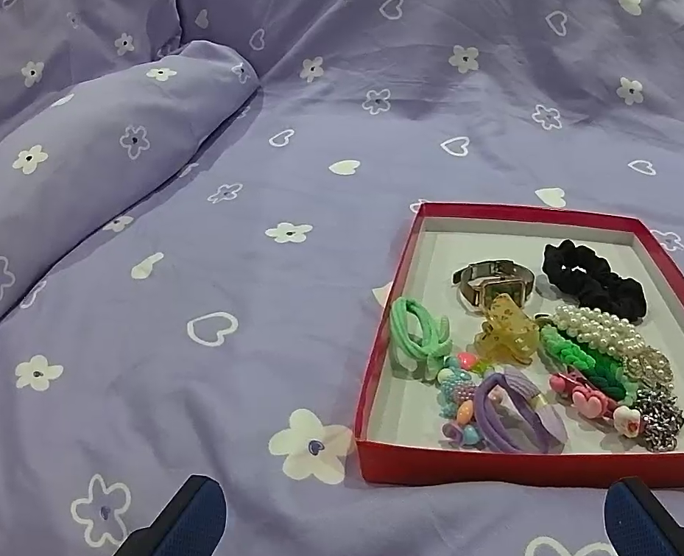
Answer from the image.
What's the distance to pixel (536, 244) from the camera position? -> approximately 387 millimetres
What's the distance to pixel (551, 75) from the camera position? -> approximately 544 millimetres
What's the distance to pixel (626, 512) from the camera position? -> approximately 78 millimetres
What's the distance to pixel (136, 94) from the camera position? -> approximately 544 millimetres
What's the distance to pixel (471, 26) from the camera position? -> approximately 560 millimetres
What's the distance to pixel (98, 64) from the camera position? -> approximately 649 millimetres
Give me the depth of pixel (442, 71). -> approximately 588 millimetres
